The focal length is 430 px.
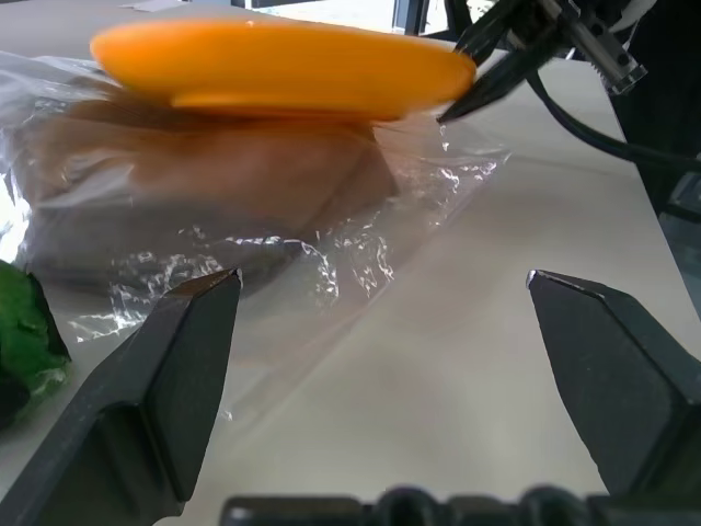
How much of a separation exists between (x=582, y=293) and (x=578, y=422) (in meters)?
0.024

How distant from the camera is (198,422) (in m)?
0.072

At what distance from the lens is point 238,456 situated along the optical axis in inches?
4.13

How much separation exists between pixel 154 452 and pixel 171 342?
0.052 ft

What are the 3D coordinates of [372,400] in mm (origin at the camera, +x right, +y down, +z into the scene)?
(6, 38, 121)

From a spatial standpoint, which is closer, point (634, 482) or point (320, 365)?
point (634, 482)

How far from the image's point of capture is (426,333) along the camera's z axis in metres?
0.141

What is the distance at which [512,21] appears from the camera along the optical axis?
0.679ft

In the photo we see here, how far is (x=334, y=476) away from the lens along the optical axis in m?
0.103

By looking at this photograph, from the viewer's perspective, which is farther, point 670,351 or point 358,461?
point 358,461

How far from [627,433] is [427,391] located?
0.202ft

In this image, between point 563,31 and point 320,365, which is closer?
point 320,365

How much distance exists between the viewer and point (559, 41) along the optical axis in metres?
0.201

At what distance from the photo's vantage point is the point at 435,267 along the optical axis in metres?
0.164

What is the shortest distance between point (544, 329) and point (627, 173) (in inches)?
8.16

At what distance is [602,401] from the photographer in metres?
0.074

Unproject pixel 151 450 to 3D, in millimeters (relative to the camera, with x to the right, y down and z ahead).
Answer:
(-29, 27, 61)
